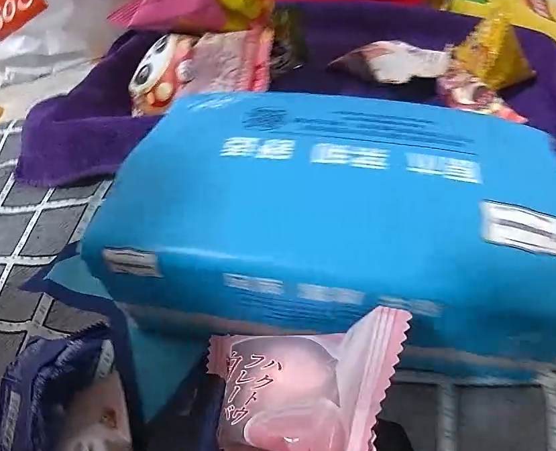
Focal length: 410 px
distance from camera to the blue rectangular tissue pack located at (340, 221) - 4.2 in
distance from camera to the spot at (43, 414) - 4.3 in
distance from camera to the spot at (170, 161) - 5.1 in
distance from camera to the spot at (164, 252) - 4.3 in
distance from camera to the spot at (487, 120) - 5.2 in
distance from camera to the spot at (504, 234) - 3.9 in
